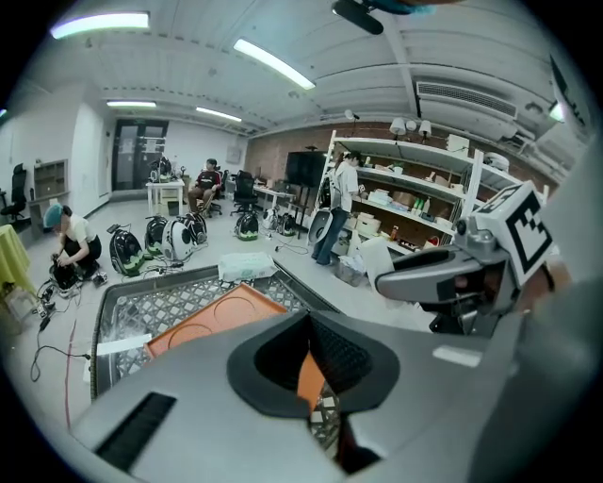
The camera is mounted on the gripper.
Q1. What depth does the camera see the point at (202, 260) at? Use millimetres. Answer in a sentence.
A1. The point at (202, 260) sits 1443 millimetres from the camera.

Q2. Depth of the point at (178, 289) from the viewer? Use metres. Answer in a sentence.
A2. The point at (178, 289) has a depth from the camera of 0.329 metres.

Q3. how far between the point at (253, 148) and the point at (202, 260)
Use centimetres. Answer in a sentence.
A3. From the point at (253, 148) to the point at (202, 260) it is 474.0 centimetres.

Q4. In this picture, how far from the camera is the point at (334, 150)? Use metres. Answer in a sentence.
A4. Measured from the camera, the point at (334, 150) is 2.221 metres away.

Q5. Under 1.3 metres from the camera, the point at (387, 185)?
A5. no

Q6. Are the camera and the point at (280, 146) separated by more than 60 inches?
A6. yes

